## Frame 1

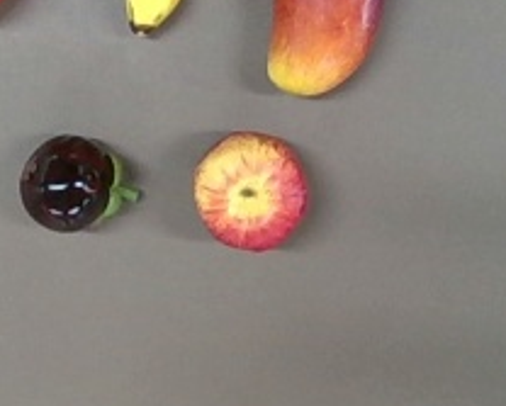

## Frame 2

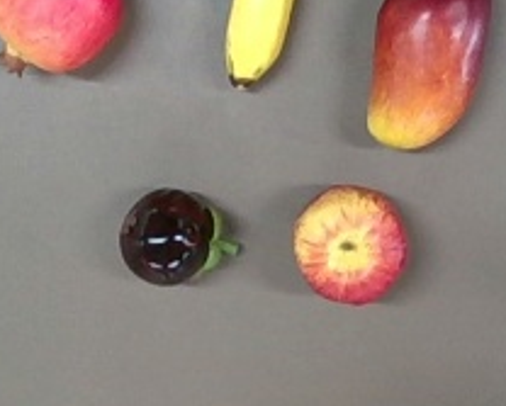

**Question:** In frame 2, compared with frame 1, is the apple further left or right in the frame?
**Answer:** right

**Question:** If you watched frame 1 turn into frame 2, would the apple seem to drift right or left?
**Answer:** right

